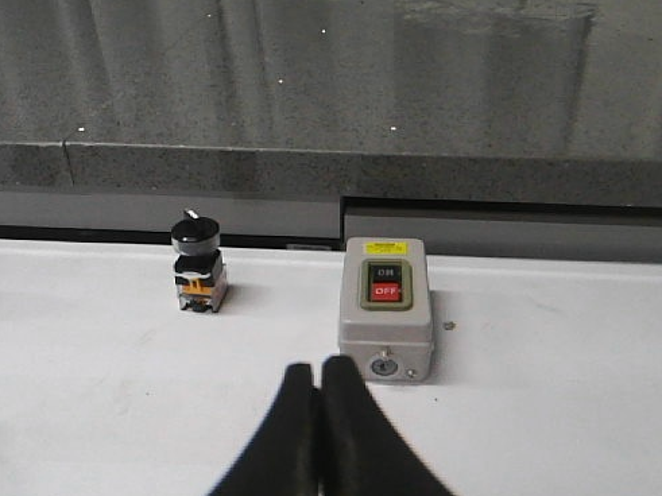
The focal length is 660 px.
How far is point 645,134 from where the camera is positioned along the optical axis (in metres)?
0.532

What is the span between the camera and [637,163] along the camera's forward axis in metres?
0.491

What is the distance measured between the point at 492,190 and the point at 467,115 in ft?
0.308

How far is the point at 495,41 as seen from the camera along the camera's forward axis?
772mm

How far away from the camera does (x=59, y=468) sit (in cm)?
37.6

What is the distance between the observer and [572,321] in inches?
19.09

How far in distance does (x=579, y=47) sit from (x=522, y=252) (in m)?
0.319

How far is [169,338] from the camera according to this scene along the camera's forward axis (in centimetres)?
47.0

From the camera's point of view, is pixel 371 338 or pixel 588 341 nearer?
pixel 371 338

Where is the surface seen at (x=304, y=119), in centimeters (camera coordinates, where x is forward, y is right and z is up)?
(56.8, -2.3, 11.1)

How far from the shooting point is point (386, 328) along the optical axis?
0.406m

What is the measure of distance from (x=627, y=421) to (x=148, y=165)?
38.4 centimetres

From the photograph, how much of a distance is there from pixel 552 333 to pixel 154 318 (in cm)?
28.6

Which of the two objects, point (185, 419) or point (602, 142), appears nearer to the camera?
point (185, 419)

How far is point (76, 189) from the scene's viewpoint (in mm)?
559

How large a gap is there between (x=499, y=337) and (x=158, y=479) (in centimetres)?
24.4

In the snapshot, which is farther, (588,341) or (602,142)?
(602,142)

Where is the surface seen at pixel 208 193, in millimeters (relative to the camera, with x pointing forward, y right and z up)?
(557, -104, 46)

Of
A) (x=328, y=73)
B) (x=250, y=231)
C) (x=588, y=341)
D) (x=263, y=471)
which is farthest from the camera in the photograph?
(x=328, y=73)

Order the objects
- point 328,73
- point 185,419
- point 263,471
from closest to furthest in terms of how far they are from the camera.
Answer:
point 263,471
point 185,419
point 328,73

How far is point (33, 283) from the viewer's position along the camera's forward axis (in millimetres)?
527

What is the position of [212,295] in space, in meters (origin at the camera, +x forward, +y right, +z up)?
(0.486, -0.087, -0.035)

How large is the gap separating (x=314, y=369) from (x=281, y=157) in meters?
0.178
